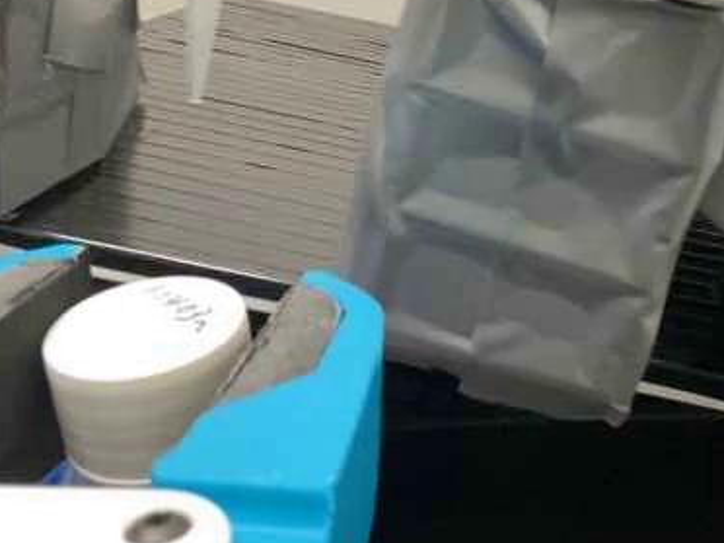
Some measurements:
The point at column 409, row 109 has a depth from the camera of 8.5 inches.
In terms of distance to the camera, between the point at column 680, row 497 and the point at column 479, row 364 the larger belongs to the point at column 680, row 497.
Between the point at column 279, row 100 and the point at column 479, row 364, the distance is 10.2 inches.
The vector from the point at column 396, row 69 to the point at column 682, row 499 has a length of 12.8 inches.
